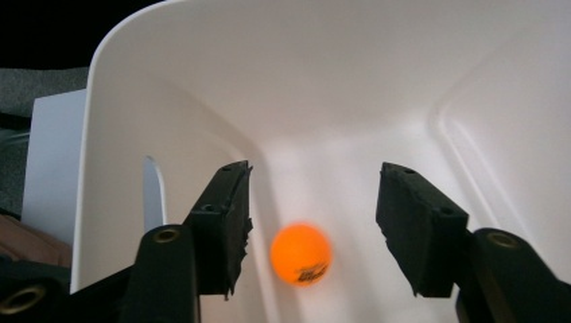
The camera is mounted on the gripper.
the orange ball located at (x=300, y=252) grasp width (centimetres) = 4.4
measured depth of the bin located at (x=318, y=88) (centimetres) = 20.5
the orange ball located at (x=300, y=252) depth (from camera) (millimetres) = 209
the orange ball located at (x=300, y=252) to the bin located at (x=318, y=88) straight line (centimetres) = 11.7
